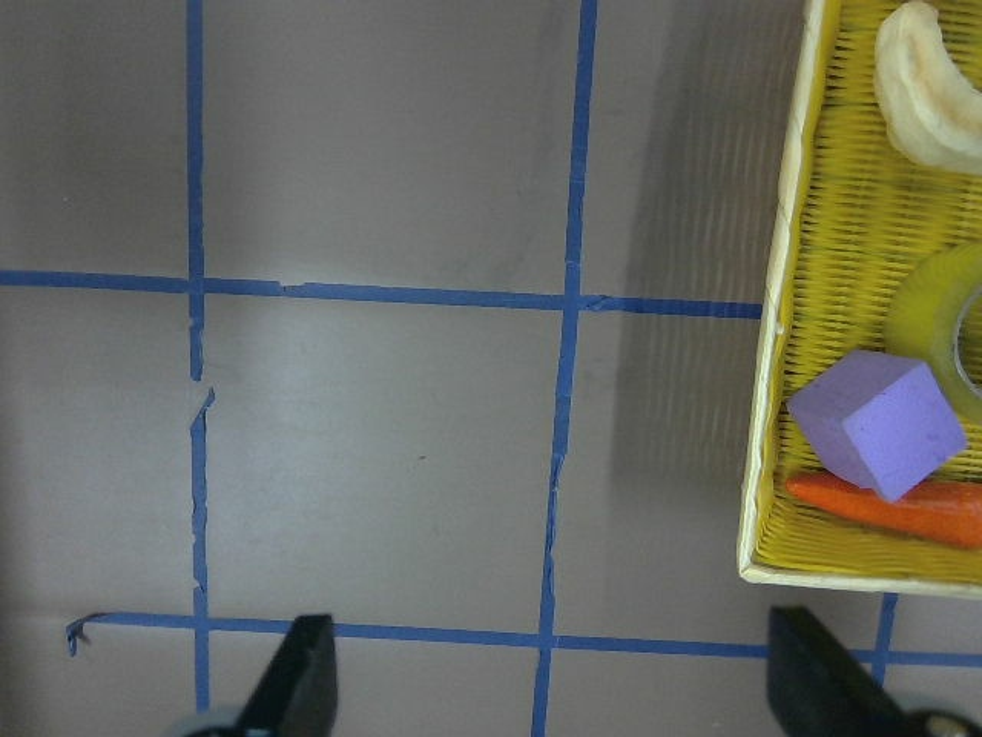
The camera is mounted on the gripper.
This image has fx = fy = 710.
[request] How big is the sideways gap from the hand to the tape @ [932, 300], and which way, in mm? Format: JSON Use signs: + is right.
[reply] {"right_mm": 243}
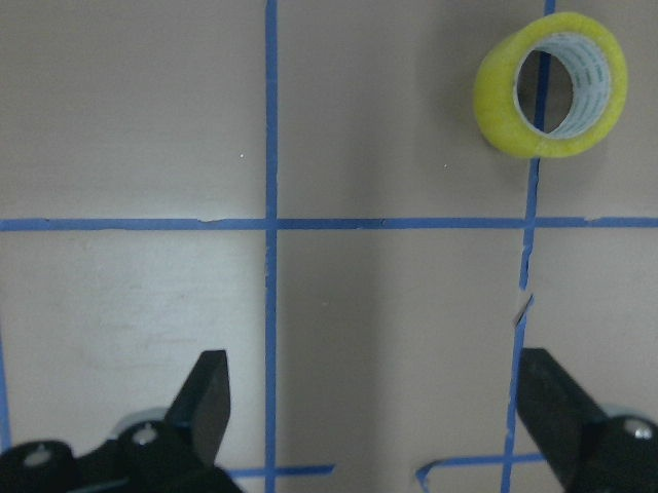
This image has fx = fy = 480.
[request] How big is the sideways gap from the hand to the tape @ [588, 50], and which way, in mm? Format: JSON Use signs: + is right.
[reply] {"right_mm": 186}
